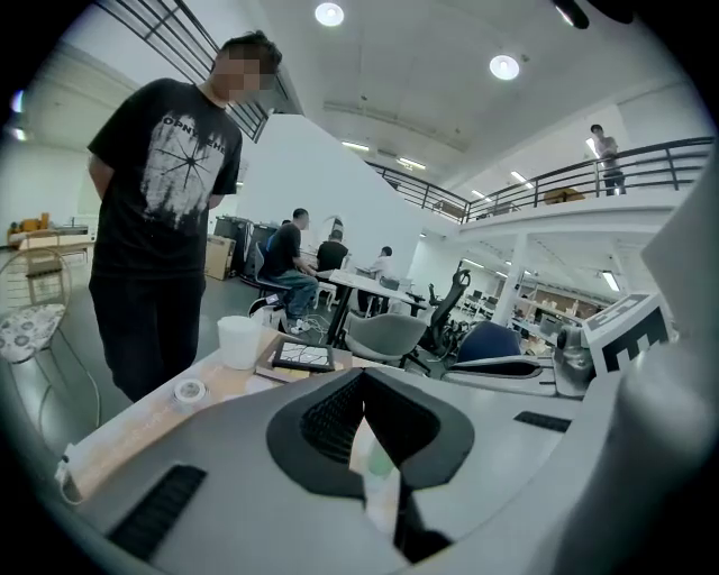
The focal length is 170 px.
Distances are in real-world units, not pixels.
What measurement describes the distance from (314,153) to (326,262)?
2276 millimetres

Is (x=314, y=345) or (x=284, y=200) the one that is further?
(x=284, y=200)

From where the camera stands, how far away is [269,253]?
1.607m

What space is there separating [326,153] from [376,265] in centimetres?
242.4

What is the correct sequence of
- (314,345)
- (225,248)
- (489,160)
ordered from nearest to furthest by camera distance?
(314,345) < (225,248) < (489,160)

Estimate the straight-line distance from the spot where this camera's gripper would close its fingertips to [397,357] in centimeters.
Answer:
90.0

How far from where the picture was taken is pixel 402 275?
3.379 metres

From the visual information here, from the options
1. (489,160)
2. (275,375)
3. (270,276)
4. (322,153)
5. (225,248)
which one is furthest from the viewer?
(489,160)

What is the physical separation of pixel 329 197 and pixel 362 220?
75.7cm

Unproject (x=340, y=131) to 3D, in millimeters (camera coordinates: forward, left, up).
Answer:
(4315, 643, 4991)

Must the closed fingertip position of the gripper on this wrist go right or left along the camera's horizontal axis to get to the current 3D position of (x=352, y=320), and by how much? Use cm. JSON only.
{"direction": "left", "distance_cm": 5.6}

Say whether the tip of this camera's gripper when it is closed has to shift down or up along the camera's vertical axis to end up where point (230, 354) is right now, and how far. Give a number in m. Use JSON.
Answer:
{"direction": "down", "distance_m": 0.100}

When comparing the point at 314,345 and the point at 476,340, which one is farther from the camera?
the point at 476,340

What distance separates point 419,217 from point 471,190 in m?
3.052

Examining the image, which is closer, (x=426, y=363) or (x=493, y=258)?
(x=426, y=363)

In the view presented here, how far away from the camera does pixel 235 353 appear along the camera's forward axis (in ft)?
1.032

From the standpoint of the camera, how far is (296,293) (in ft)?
5.832

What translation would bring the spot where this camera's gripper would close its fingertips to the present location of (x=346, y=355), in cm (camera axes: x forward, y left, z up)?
(37.0, 5.1, -15.2)

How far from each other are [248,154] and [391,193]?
299.1 cm

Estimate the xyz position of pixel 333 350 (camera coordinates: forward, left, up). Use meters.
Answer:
(0.480, 0.083, -0.192)

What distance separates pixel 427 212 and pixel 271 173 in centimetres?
410.1

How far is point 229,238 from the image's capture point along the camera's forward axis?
2269mm

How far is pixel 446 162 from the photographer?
4.289m

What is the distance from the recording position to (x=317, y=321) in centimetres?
202.5

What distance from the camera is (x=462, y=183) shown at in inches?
173.11

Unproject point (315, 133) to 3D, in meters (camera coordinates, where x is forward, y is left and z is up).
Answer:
(2.606, 0.905, 3.040)

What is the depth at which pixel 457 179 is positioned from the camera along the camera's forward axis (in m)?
4.433
